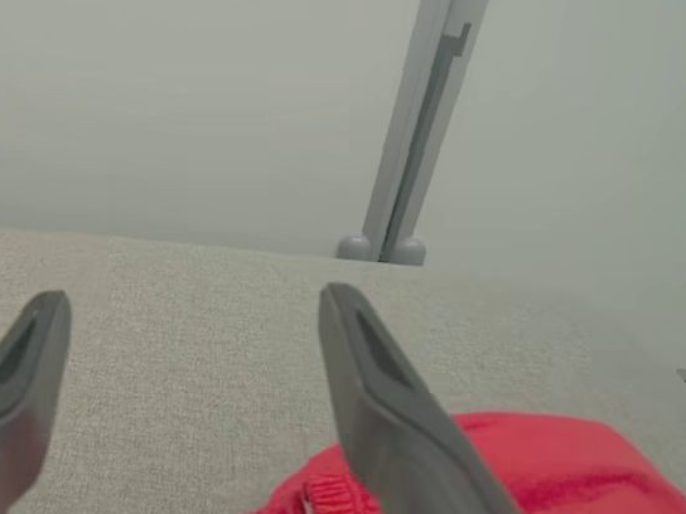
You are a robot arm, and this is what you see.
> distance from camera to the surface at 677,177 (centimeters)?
84.1 centimetres.
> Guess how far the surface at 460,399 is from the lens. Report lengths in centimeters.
37.3 centimetres.
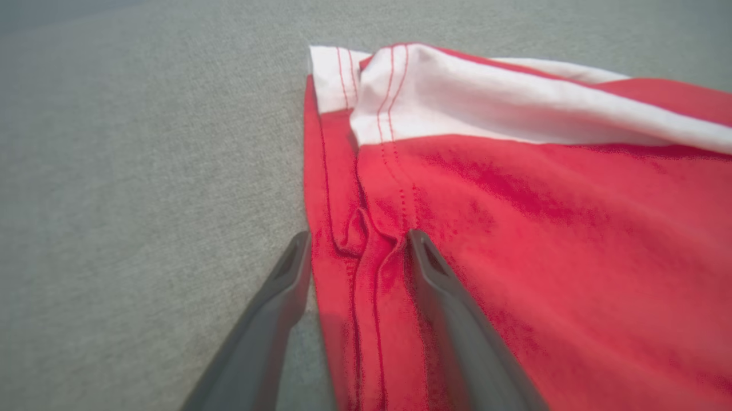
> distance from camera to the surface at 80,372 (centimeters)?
8.0 centimetres.
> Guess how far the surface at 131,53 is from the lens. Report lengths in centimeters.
13.5 centimetres.
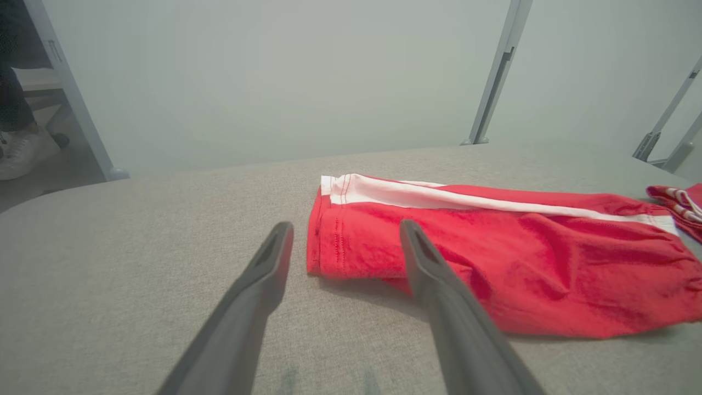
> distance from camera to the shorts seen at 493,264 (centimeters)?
19.3 centimetres.
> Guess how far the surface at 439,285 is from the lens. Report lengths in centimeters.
7.5 centimetres.
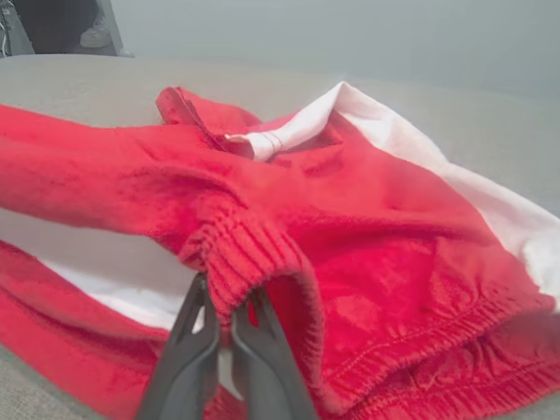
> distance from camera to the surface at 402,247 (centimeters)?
18.8 centimetres.
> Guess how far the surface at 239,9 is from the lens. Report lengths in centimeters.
68.9 centimetres.
